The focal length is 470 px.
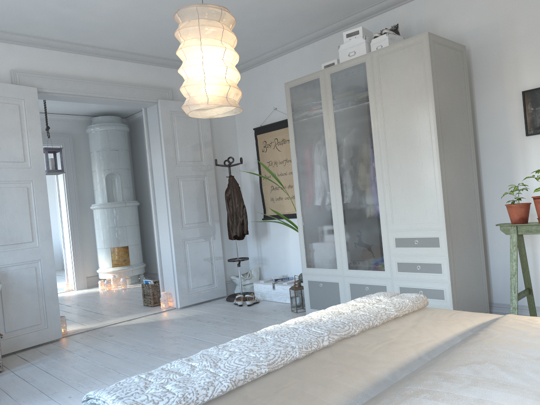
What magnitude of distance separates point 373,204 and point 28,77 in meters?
4.16

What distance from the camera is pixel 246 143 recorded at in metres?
5.91

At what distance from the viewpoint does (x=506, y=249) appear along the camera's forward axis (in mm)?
3741

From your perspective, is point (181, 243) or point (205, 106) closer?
point (205, 106)

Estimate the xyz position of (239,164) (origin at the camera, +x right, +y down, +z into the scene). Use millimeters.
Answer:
(-364, -547, 5520)

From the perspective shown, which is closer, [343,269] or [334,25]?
[343,269]

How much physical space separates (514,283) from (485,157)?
1.13 m

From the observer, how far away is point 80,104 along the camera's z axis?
6.89m

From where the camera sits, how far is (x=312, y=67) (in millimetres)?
5036

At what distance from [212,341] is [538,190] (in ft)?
8.68

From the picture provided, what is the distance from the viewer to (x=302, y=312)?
450 cm

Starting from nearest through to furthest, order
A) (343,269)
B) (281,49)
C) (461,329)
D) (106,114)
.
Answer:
(461,329), (343,269), (281,49), (106,114)

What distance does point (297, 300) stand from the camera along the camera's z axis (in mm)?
4519

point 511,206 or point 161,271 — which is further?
point 161,271

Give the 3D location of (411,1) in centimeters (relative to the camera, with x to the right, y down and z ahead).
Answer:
(126, -186, 416)

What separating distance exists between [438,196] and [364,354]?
7.00 ft

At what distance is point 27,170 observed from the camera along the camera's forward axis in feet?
13.8

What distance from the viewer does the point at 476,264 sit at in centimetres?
364

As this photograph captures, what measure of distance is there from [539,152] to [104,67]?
4.12 metres

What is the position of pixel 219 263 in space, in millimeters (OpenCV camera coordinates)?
(-611, 635, 5615)

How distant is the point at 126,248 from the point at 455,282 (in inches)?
215

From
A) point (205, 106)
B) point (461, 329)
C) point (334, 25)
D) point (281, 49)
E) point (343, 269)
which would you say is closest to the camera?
point (461, 329)

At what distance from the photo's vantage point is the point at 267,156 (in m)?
5.60
